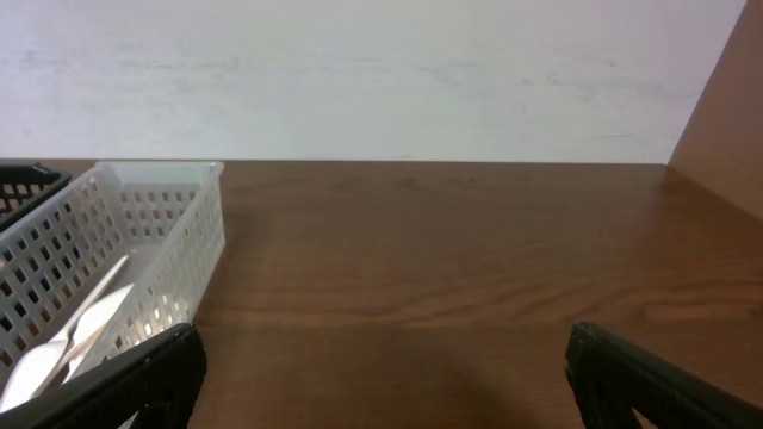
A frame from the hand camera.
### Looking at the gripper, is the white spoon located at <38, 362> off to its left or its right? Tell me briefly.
My answer: left.

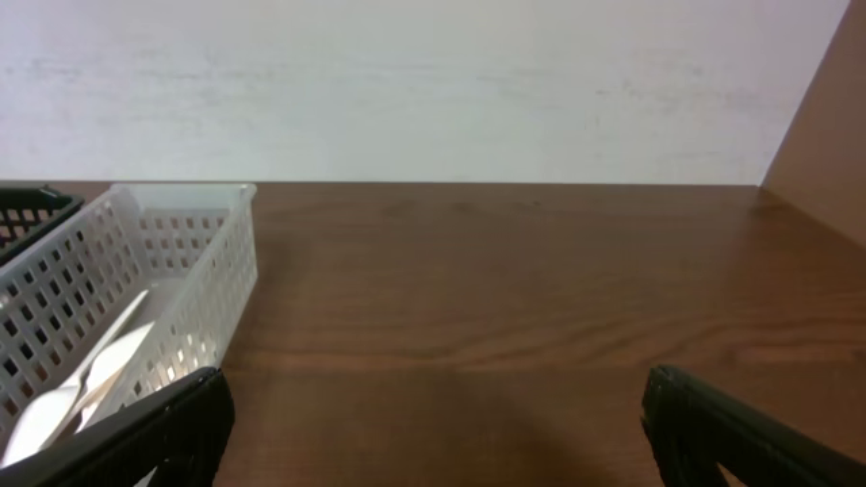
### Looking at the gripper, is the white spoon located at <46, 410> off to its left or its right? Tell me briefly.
My answer: left.

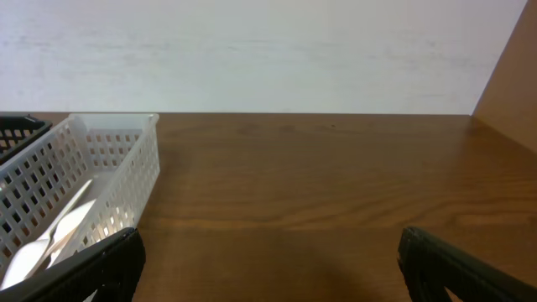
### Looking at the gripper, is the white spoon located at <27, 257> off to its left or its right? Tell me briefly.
My answer: left.

